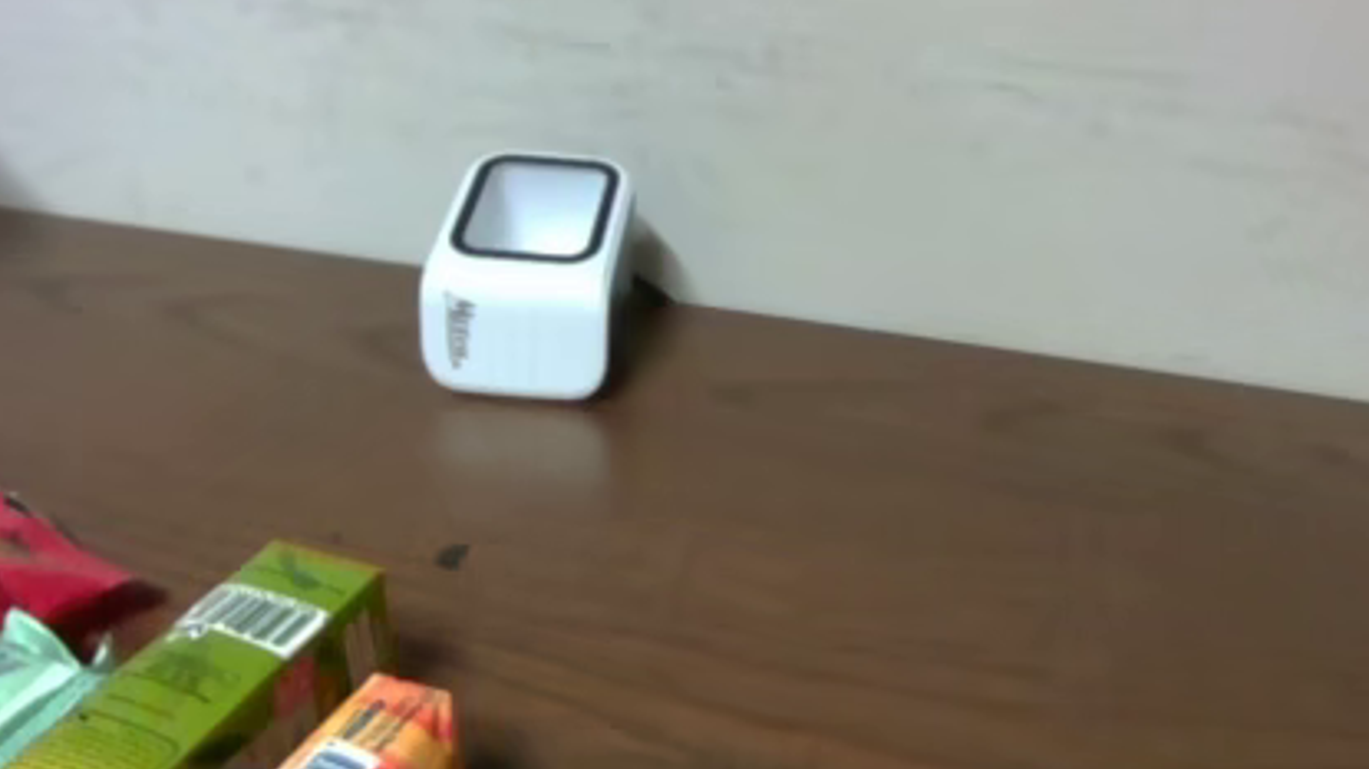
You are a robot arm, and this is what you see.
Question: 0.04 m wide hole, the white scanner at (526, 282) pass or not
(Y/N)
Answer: N.

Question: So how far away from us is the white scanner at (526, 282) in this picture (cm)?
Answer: It's about 48.5 cm away.

